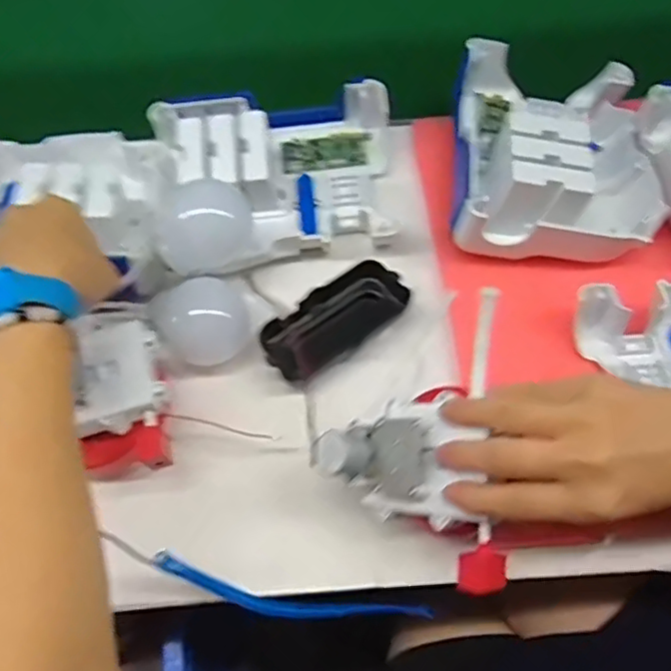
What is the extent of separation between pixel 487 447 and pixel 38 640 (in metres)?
0.20

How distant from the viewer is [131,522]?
385 millimetres

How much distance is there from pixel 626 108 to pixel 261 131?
292 millimetres

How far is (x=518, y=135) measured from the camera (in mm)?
441

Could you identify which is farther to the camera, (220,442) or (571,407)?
(220,442)

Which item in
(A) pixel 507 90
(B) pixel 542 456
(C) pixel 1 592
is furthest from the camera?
(A) pixel 507 90

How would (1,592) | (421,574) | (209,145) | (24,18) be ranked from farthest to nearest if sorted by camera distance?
(24,18)
(209,145)
(421,574)
(1,592)

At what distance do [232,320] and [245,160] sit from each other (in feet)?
0.41

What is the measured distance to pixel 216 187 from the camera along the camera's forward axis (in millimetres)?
431

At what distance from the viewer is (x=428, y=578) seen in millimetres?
378

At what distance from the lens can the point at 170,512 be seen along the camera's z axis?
0.40 metres

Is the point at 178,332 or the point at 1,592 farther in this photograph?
the point at 178,332

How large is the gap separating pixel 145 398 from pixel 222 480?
8.3 cm

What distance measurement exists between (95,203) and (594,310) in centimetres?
35.2

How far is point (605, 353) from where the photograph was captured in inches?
16.68

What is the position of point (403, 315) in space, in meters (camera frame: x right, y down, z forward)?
(0.050, -0.015, 0.457)

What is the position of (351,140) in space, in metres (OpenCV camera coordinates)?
(0.014, -0.165, 0.531)

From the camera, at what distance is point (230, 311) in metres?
0.43

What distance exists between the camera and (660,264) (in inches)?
17.88

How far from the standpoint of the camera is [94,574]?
10.40 inches

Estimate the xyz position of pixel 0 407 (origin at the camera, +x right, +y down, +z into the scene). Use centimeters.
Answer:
(-14.7, 3.2, 27.9)

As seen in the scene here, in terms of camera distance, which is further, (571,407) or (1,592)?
(571,407)

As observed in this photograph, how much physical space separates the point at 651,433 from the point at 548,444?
45 mm
